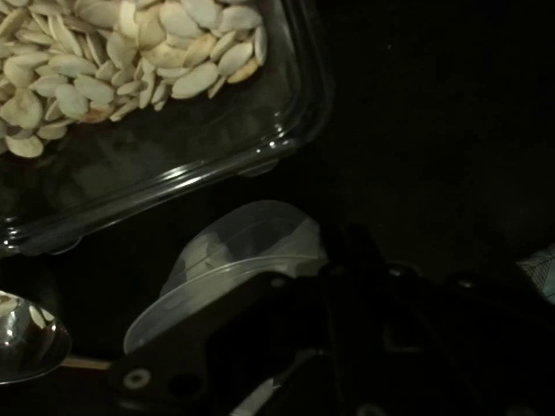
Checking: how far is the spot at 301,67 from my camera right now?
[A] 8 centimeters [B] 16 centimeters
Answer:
[B] 16 centimeters
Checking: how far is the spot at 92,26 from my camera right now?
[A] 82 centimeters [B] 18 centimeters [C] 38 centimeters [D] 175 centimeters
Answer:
[B] 18 centimeters
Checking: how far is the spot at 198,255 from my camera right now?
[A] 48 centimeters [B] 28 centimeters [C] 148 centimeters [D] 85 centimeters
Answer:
[B] 28 centimeters
